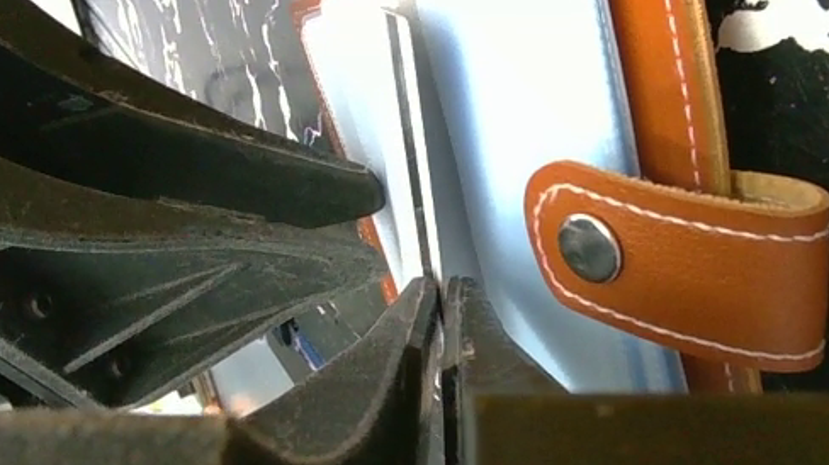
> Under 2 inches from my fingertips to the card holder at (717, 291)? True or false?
False
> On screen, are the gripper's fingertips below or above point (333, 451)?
Above
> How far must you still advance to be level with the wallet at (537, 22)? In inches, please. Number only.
0.3
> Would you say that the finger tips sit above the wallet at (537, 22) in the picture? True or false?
False
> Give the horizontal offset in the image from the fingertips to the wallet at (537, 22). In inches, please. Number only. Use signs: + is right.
+0.7
